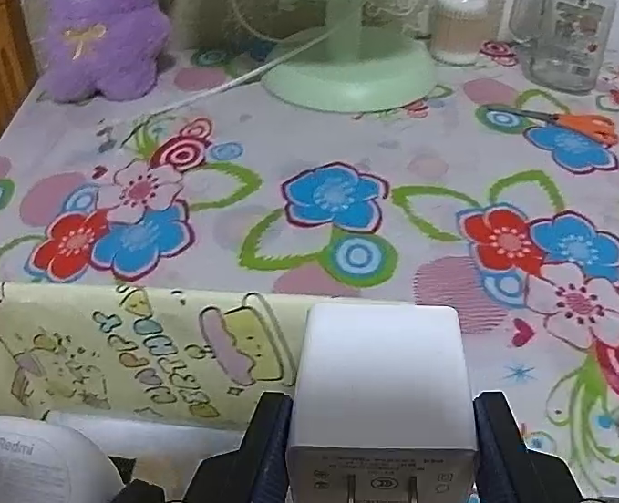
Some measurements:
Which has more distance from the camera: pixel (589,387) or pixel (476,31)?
Pixel (476,31)

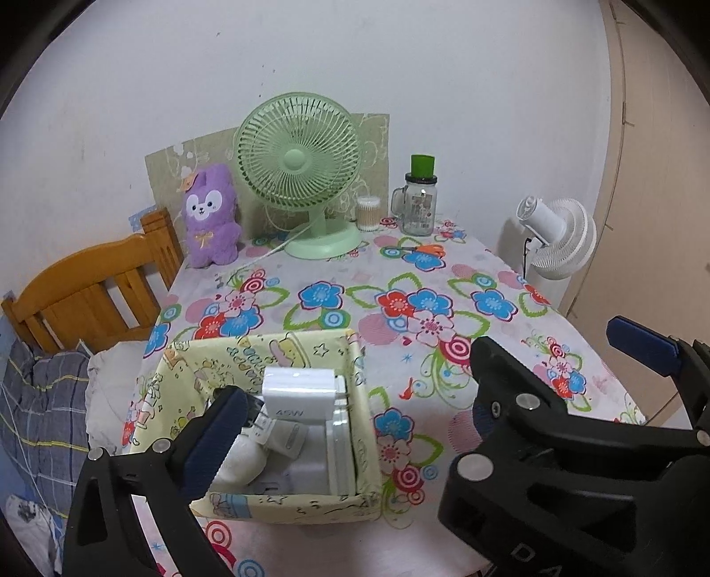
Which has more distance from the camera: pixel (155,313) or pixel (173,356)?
Pixel (155,313)

